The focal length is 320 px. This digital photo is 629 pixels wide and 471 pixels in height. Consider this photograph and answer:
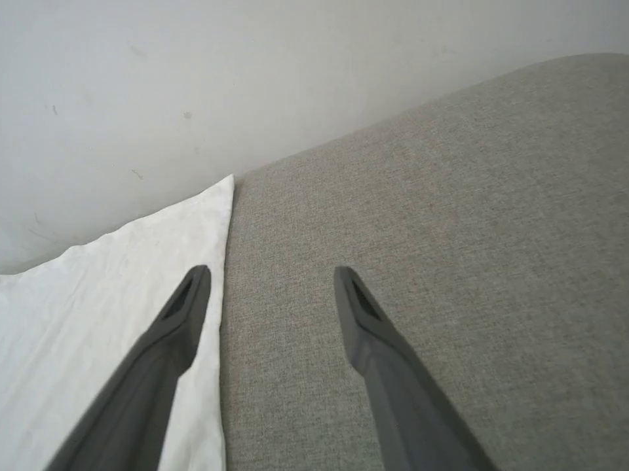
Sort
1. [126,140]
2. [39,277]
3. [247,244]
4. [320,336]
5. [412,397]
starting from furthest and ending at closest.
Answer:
1. [126,140]
2. [39,277]
3. [247,244]
4. [320,336]
5. [412,397]

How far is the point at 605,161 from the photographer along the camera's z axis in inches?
8.42

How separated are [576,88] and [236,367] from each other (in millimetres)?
330

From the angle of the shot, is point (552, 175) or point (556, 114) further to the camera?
point (556, 114)

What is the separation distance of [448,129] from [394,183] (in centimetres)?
7.7

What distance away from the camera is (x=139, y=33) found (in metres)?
0.334

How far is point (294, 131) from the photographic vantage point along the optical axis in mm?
447

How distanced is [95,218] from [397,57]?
0.524 meters

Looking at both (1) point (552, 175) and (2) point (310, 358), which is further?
(1) point (552, 175)

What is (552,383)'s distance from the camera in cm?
14.5

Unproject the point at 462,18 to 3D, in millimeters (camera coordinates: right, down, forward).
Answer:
(166, -244, 375)

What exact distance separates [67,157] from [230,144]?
243mm

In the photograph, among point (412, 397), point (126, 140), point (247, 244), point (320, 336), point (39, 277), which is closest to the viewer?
point (412, 397)

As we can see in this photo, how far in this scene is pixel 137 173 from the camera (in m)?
0.462

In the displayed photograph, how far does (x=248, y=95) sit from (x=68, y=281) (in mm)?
302

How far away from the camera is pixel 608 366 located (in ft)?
0.474

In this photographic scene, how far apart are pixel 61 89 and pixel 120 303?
305mm

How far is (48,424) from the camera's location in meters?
0.195

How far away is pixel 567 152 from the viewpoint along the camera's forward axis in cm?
22.7

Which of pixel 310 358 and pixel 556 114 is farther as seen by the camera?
pixel 556 114

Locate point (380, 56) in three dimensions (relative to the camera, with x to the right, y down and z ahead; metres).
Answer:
(0.078, -0.213, 0.392)

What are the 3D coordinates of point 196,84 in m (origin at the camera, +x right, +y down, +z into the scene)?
(-0.145, -0.188, 0.384)

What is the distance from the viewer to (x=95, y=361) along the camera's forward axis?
0.717ft
